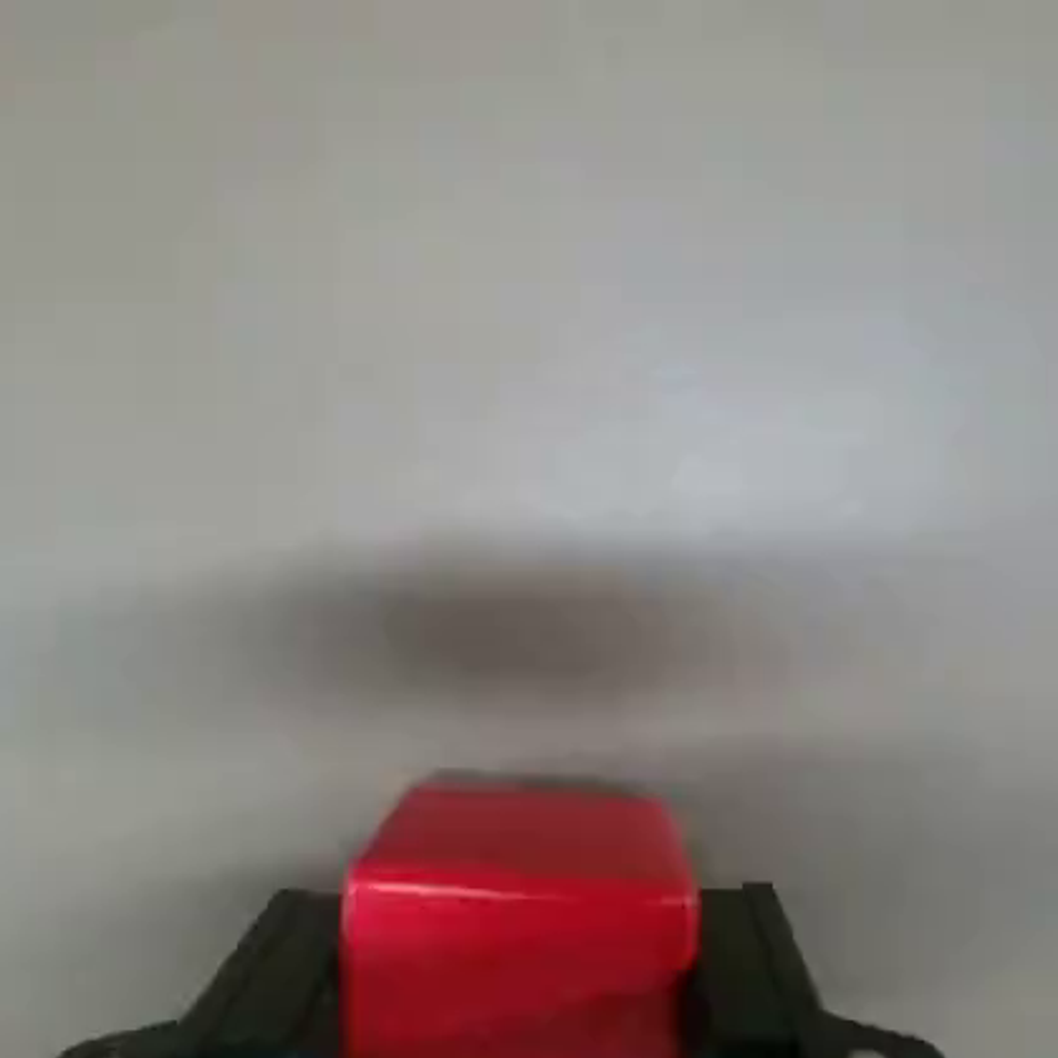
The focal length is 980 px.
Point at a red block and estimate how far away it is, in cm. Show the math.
Pixel: (513, 983)
Opposite edges: (341, 985), (676, 1006)
Apparent span = √((676 - 341)² + (1006 - 985)²) = 336 px
Physical span ≈ 4.3 cm
Depth = focal length × physical span / apparent span = 980 × 4.3 / 336 = 12.5 cm
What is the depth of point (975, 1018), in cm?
19.9
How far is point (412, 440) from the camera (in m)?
0.191
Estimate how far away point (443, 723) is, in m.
0.195
